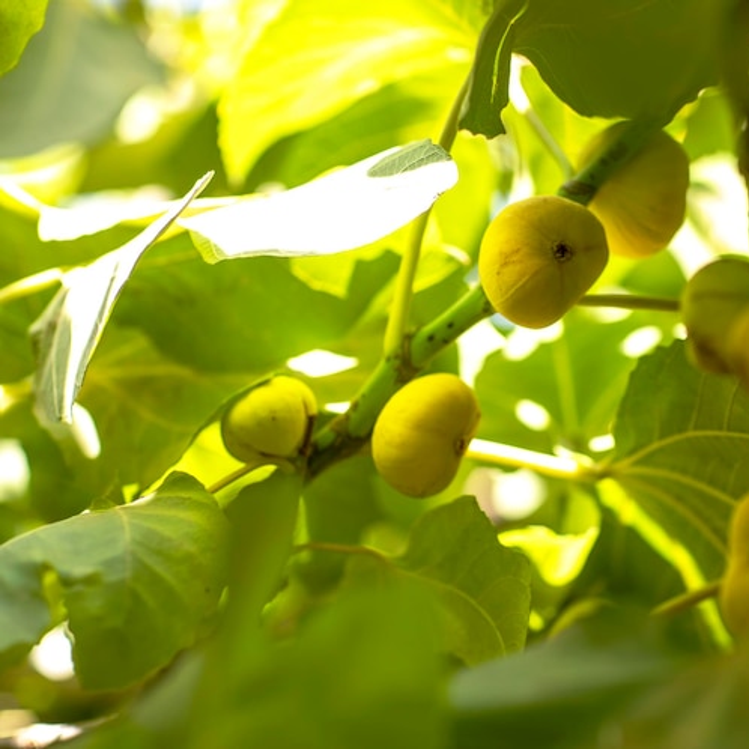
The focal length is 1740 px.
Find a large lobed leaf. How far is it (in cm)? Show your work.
Location: (695, 450)
Edges: (662, 351), (719, 573)
Size in pixels = sqrt((719 - 662)^2 + (573 - 351)^2) = 229 px
Physical size ≈ 8.6 cm
Distance = focal length * physical size / size in pixels = 1740 * 8.6 / 229 = 65.3 cm
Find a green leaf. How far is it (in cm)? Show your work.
Location: (328, 209)
Edges: (199, 245), (454, 170)
Size in pixels = sqrt((454 - 199)^2 + (245 - 170)^2) = 266 px
Physical size ≈ 8.4 cm
Distance = focal length * physical size / size in pixels = 1740 * 8.4 / 266 = 54.9 cm
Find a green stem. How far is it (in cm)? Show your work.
Location: (415, 245)
Edges: (385, 354), (466, 80)
Size in pixels = sqrt((466 - 385)^2 + (354 - 80)^2) = 286 px
Physical size ≈ 10.4 cm
Distance = focal length * physical size / size in pixels = 1740 * 10.4 / 286 = 63.3 cm
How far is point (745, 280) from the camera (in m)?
0.482
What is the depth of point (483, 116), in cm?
61.1
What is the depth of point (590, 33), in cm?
57.5
